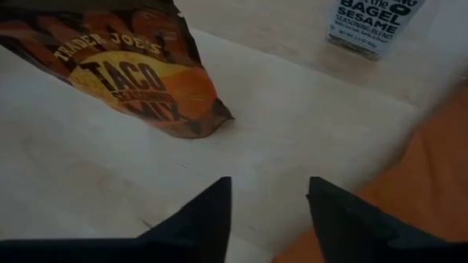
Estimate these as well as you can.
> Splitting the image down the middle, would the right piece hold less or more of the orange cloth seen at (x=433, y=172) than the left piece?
more
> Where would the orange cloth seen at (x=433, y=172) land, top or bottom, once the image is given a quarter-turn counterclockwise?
top
